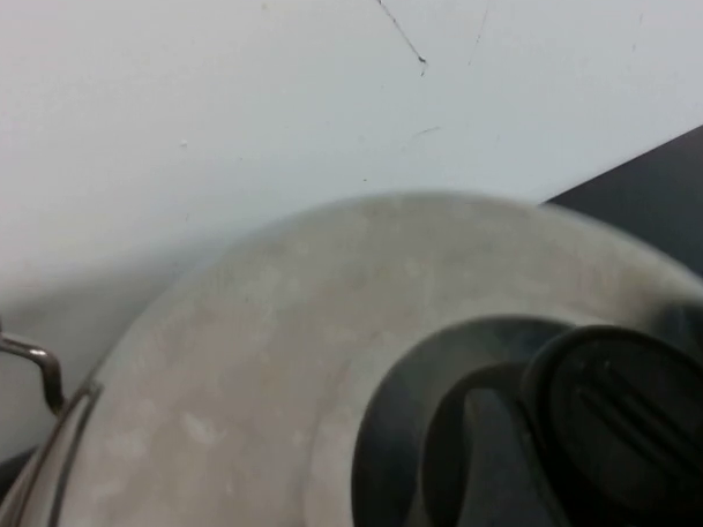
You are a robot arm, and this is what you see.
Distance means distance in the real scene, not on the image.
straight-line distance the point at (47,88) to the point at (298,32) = 0.10 m
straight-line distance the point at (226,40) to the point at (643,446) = 0.22 m
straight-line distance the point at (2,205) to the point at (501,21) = 0.24 m
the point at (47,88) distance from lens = 0.24 m
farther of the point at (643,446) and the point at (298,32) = The point at (298,32)
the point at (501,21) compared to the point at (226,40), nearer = The point at (226,40)
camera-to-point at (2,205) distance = 0.25 m
